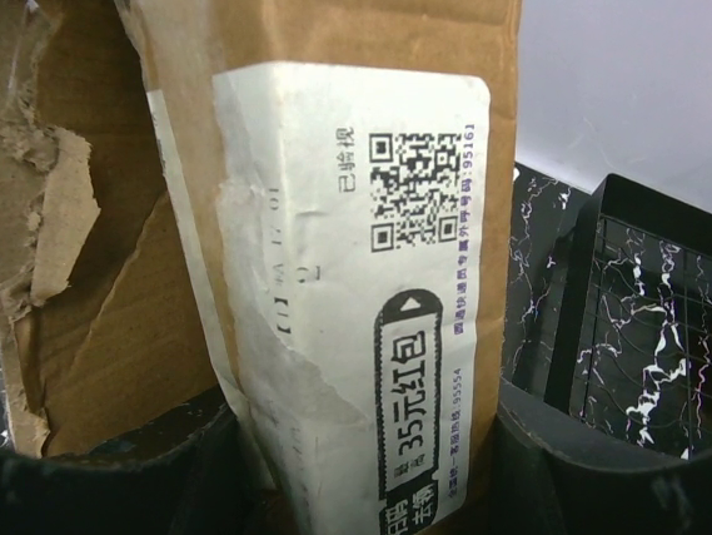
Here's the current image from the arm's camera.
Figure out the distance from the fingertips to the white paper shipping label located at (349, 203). 9 centimeters
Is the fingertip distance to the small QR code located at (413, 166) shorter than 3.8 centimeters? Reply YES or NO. NO
